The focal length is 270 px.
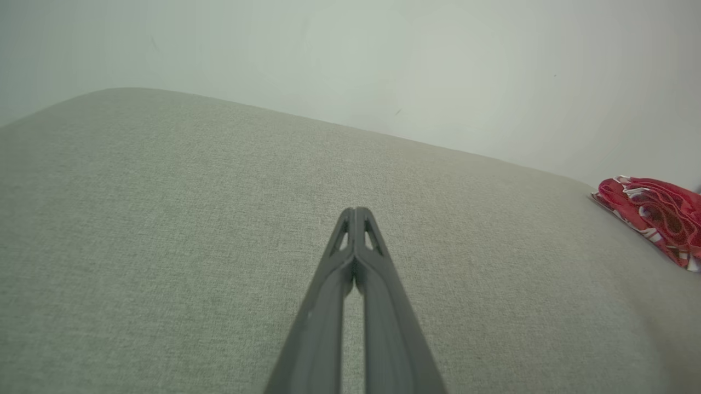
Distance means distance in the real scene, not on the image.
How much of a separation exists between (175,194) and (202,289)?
0.096 m

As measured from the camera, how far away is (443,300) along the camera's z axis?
20.9 cm

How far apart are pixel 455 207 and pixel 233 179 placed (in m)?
0.241

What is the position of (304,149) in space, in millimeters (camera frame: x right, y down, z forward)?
(-56, -73, 326)

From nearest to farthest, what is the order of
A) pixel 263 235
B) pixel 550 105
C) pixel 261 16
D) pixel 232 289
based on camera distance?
pixel 232 289
pixel 263 235
pixel 261 16
pixel 550 105

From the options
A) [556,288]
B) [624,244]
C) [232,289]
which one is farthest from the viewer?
[624,244]

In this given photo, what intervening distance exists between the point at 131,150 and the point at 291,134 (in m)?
0.175

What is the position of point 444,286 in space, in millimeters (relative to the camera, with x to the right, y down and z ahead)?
(80, 65, 219)

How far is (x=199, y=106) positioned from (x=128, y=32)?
38.7 cm

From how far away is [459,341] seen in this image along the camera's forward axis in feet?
0.620

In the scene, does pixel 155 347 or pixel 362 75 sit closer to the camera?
pixel 155 347

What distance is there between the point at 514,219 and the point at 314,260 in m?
0.257

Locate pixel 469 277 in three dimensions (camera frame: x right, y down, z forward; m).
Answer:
(0.107, 0.061, 0.232)

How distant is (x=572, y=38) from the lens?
0.600 m

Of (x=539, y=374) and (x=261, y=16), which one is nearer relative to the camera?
(x=539, y=374)

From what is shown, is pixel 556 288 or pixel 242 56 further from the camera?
pixel 242 56

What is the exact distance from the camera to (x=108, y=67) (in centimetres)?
57.0

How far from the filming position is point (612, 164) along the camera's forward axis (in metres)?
0.813

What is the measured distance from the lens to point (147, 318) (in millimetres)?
148

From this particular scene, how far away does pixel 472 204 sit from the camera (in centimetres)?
32.0

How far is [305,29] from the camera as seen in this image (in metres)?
0.563

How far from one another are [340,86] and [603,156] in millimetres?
851

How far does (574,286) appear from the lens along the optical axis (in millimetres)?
260
